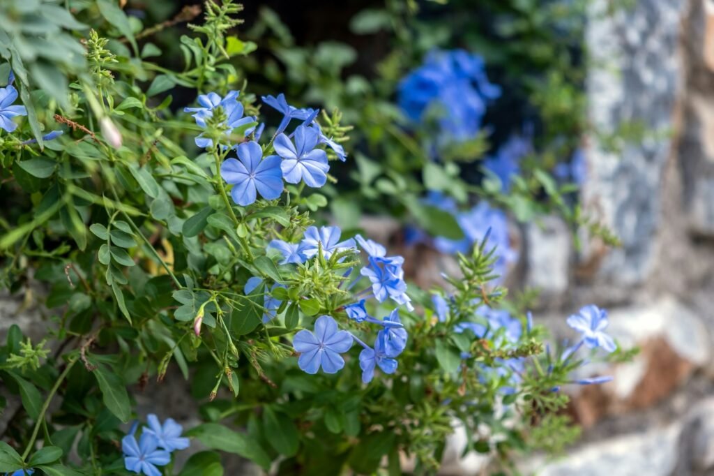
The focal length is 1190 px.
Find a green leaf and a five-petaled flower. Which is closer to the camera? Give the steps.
Green leaf: at (230, 442), depth ≈ 54.7 cm
Five-petaled flower: at (253, 174), depth ≈ 47.2 cm
Compare the depths: 47.2 < 54.7
Closer: five-petaled flower
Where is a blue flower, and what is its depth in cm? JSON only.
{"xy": [448, 93], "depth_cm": 80.4}
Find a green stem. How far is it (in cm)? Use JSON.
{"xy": [230, 205], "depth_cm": 48.6}
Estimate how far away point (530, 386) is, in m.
0.56
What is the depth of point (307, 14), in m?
0.86
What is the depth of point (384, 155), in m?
0.82
